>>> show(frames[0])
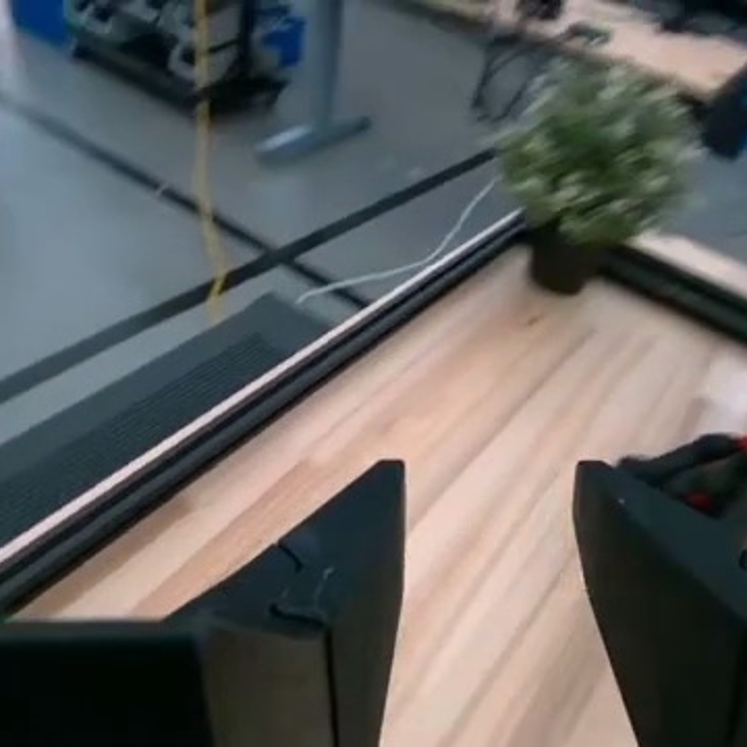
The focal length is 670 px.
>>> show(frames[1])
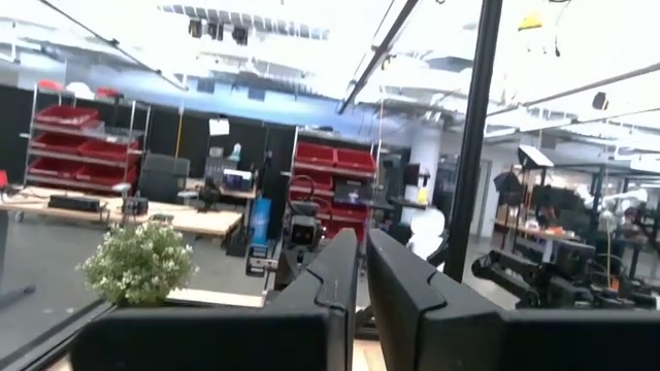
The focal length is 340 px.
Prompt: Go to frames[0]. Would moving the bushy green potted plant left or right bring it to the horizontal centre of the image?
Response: left

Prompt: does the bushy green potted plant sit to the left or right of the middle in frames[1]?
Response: left

